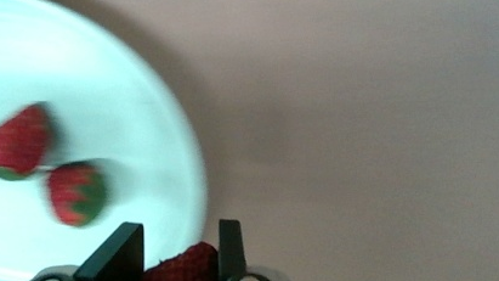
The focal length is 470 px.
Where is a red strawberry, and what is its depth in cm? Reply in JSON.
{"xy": [20, 144], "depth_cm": 21.4}
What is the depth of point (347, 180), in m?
0.25
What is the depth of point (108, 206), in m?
0.25
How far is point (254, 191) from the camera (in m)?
0.25
